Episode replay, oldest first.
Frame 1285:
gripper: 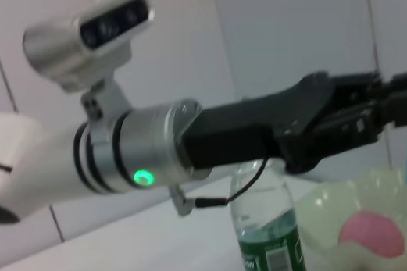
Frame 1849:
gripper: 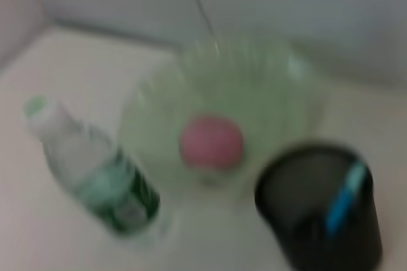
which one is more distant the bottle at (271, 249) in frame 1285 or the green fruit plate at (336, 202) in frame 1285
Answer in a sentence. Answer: I think the green fruit plate.
